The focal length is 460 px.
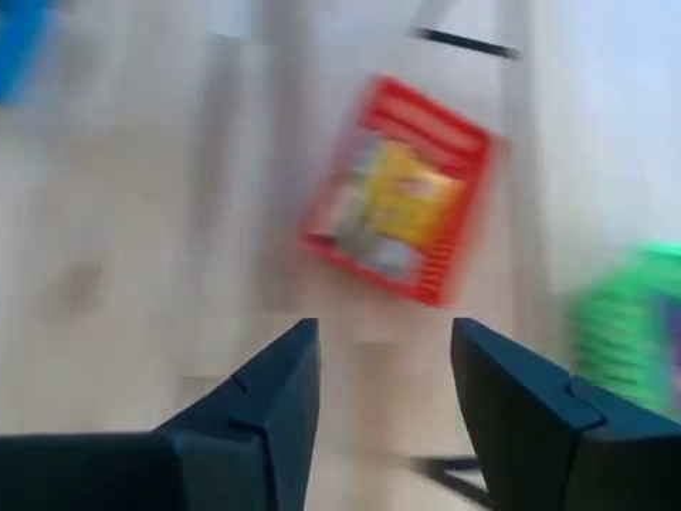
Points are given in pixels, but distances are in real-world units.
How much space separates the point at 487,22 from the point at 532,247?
243 mm

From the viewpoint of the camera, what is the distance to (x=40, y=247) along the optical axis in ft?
1.03

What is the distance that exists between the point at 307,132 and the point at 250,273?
0.13 meters

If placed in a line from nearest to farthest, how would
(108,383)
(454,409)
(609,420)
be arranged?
(609,420), (108,383), (454,409)

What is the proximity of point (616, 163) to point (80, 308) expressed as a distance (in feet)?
1.66

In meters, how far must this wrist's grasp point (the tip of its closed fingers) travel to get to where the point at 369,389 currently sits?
0.25

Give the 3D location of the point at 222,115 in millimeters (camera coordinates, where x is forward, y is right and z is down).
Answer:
(371, -95, -112)

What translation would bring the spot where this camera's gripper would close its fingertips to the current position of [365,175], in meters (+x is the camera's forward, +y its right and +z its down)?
(0.236, 0.006, -0.079)

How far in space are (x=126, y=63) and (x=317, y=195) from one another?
0.593 feet

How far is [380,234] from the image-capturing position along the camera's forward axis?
1.113 ft

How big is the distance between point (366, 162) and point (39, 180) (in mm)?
234

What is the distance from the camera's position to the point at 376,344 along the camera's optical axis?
357 mm

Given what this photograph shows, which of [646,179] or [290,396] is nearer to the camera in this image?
[290,396]

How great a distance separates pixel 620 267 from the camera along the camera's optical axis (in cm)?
43.7

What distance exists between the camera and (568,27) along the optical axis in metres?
0.50

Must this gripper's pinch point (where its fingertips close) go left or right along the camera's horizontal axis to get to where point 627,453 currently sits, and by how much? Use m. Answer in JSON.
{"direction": "right", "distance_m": 0.018}

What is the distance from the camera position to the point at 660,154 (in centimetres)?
48.9

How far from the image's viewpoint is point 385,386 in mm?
350

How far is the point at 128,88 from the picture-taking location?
1.172 ft

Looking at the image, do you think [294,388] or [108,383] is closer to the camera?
[294,388]

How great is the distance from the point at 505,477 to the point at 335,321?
0.28m

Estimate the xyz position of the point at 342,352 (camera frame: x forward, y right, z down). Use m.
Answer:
(0.349, 0.002, 0.074)

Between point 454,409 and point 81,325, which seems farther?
point 454,409

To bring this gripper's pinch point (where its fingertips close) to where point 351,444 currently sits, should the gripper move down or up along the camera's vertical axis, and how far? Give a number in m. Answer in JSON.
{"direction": "down", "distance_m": 0.119}

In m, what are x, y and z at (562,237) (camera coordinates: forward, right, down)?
(0.428, 0.210, -0.017)

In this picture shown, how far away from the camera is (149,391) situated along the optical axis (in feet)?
1.02

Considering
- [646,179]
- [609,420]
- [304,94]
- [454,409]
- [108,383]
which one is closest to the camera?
[609,420]
